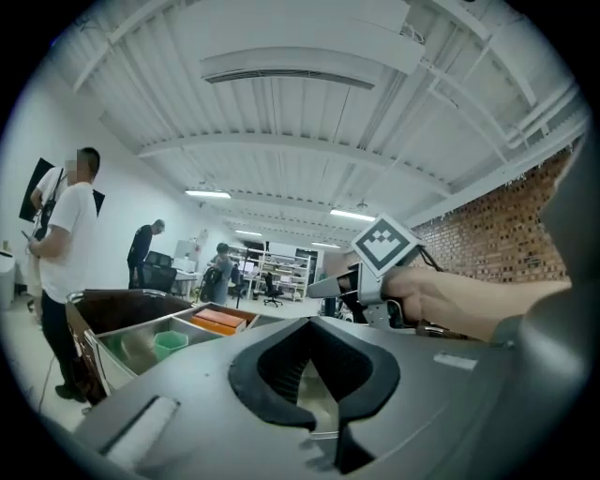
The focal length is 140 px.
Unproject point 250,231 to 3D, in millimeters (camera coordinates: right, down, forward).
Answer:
(-1712, -323, 4579)

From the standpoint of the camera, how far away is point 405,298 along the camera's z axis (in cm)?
16.0

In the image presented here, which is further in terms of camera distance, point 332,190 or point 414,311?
point 332,190

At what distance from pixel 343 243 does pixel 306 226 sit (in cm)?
132.2

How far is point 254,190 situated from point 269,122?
6.074ft

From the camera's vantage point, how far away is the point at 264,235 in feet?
14.986

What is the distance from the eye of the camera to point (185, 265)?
2699 millimetres

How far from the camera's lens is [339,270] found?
177.32 inches

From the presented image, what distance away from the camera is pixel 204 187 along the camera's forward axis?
3.057m

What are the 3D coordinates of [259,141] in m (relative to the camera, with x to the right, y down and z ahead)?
(-0.553, -1.299, 1.573)

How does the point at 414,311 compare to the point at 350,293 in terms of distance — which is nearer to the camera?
the point at 414,311

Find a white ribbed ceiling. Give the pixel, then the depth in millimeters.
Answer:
(300, 123), 1403 millimeters

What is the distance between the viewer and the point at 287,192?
303.9cm

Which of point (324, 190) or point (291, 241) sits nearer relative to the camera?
point (324, 190)

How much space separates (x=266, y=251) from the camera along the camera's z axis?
175.27 inches

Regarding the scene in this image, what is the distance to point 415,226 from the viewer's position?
7.763 ft

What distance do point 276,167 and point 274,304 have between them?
3.914m

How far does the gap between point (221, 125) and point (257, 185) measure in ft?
4.879
